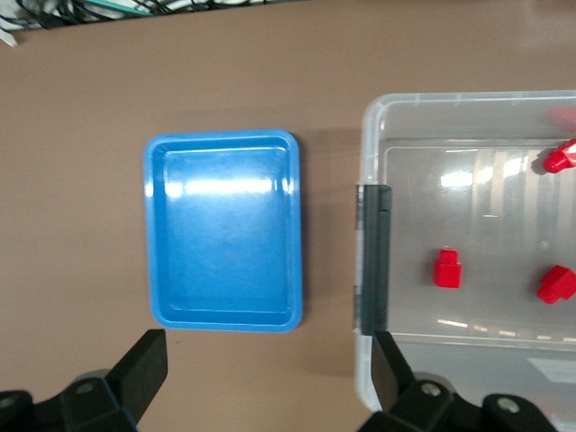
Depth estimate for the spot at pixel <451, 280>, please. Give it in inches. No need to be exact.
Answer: 21 in
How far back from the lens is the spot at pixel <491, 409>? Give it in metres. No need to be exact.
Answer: 0.09 m
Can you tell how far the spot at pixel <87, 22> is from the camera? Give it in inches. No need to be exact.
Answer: 24 in
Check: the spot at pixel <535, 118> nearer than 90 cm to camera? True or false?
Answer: true
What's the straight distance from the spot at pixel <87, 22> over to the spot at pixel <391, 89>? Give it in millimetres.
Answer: 541 mm
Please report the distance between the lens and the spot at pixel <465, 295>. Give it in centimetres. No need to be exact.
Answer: 56 cm
